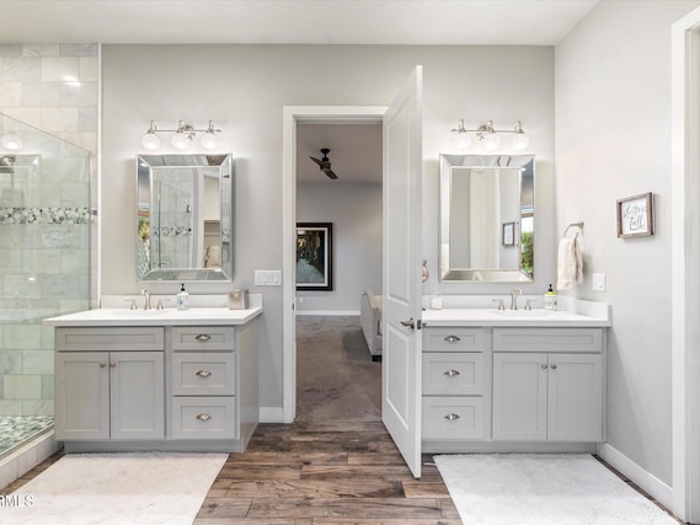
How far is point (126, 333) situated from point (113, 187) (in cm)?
121

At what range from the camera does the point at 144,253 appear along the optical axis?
301cm

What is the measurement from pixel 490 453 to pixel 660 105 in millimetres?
2192

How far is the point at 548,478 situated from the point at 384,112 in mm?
2592

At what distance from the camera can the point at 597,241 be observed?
2632mm

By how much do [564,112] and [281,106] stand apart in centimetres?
208

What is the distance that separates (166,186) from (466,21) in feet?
7.99

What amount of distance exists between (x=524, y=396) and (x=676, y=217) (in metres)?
1.28

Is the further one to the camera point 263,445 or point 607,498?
point 263,445

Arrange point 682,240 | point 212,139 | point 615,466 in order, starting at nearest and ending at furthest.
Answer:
point 682,240 < point 615,466 < point 212,139

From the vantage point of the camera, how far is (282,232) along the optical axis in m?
3.06

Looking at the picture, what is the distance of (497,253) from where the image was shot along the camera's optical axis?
122 inches

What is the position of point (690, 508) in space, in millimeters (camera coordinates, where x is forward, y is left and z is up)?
(1950, -1605, -1159)

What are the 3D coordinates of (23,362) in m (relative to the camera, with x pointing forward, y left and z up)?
(2.75, 2.26, -0.69)

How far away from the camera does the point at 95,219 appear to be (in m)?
3.01

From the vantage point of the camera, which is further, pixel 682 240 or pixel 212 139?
pixel 212 139

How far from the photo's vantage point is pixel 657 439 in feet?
7.09

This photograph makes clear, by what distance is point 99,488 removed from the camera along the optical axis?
7.03ft

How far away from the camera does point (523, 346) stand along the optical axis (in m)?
2.54

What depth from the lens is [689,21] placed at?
1.93 metres

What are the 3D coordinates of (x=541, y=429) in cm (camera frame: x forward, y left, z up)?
(253, -118, -103)

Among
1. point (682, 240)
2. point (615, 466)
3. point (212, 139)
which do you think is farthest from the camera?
point (212, 139)

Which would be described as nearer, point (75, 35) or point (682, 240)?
point (682, 240)
